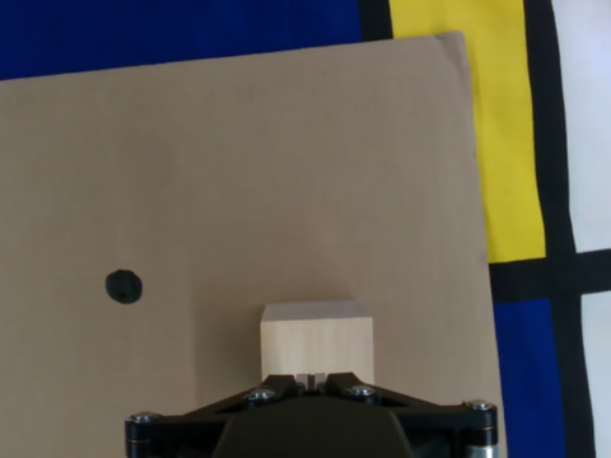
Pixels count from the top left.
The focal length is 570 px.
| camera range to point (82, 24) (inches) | 14.0 |
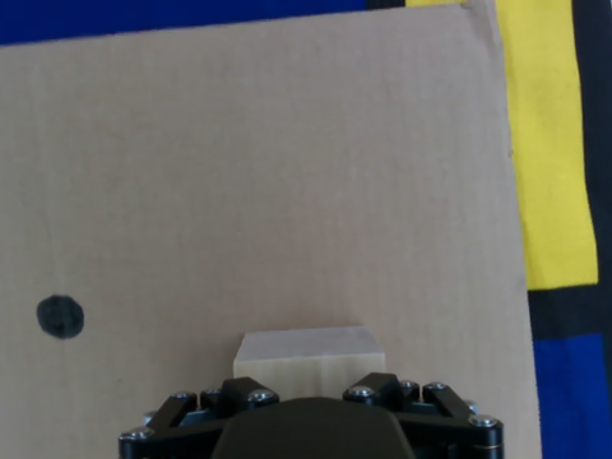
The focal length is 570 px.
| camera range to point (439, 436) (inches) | 5.4 |
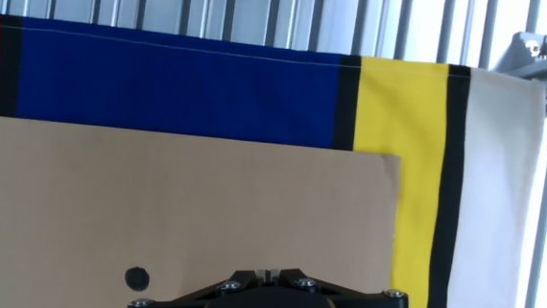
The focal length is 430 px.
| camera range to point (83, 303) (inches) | 15.3 |
